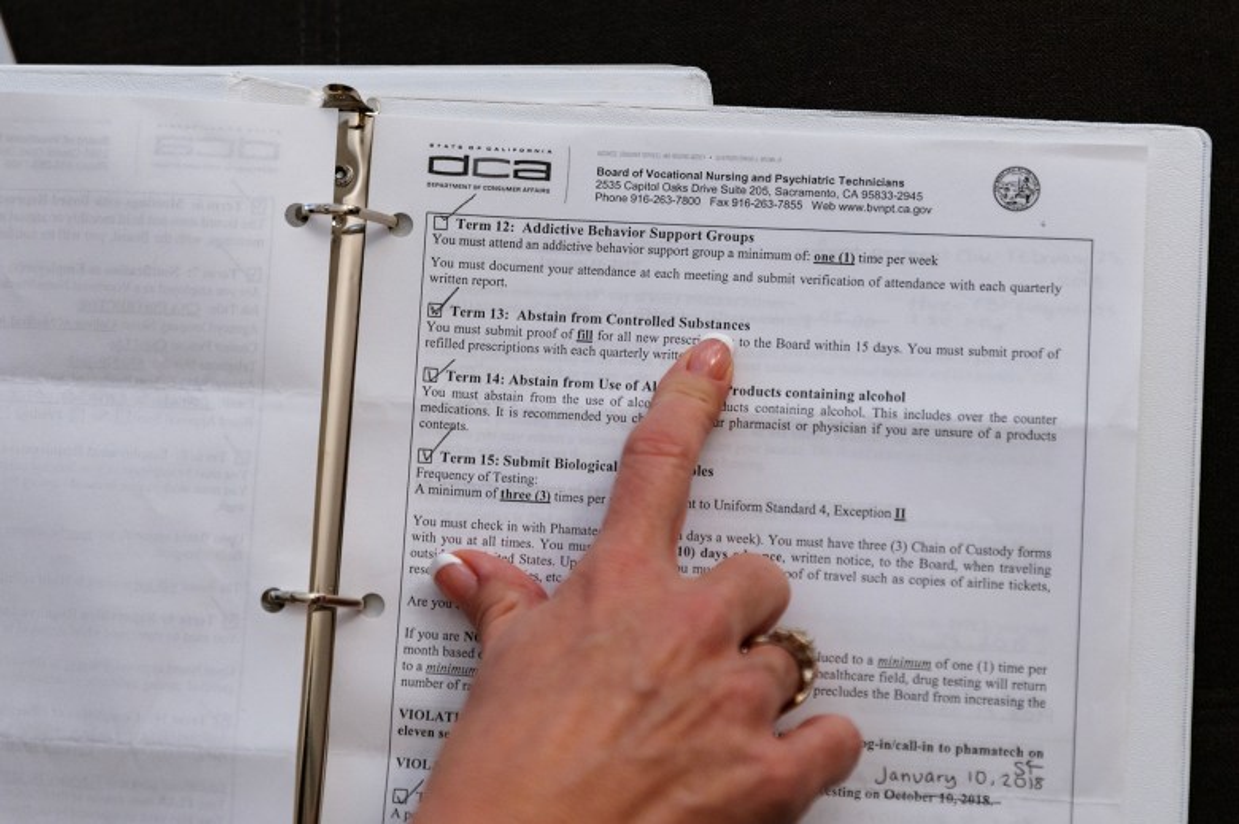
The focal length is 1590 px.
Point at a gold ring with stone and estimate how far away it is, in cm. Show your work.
Pixel: (796, 653)
Edges: (775, 627), (810, 691)
Apparent span = √((810 − 775)² + (691 − 627)²) = 73 px
True span ≈ 1.8 cm
Depth = focal length × true span / apparent span = 1590 × 1.8 / 73 = 39.2 cm
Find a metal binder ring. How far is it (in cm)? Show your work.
Pixel: (350, 211)
Edges: (285, 210), (412, 223)
Apparent span = √((412 − 285)² + (223 − 210)²) = 128 px
True span ≈ 3.4 cm
Depth = focal length × true span / apparent span = 1590 × 3.4 / 128 = 42.2 cm
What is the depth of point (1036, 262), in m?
0.42
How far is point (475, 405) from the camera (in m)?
0.43
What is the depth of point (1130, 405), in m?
0.42
